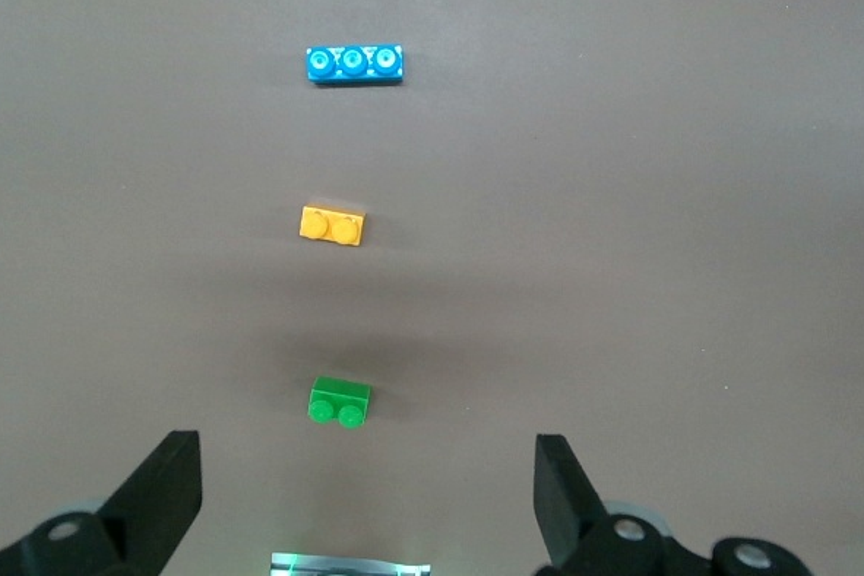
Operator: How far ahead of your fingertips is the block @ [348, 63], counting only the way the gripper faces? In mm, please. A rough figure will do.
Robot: Roughly 402 mm.
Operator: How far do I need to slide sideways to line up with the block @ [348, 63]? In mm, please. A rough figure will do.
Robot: Left by 46 mm.
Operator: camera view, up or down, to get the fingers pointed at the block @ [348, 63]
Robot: Up.
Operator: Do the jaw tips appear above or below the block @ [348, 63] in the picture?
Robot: Below.
